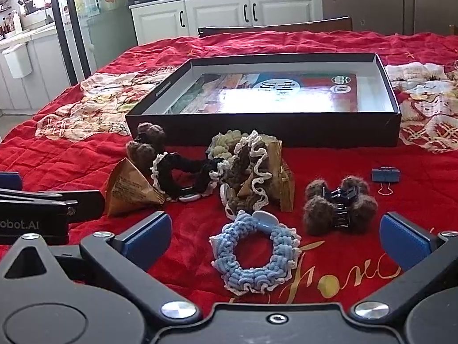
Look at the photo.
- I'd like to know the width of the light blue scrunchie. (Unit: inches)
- Approx. 2.4 inches.
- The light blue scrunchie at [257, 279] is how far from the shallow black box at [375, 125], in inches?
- Approx. 8.0 inches.
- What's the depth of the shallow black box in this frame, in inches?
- Approx. 13.0 inches.
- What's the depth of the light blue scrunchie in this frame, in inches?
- Approx. 7.8 inches.
